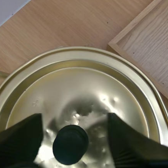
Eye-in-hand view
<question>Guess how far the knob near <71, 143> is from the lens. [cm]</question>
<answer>10.5 cm</answer>
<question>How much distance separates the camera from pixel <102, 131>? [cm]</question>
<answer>13.0 cm</answer>
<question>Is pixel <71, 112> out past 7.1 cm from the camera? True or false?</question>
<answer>true</answer>
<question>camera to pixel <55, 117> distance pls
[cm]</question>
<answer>13.6 cm</answer>
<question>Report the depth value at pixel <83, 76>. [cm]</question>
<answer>14.4 cm</answer>
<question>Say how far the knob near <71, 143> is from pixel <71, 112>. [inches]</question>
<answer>1.3 in</answer>
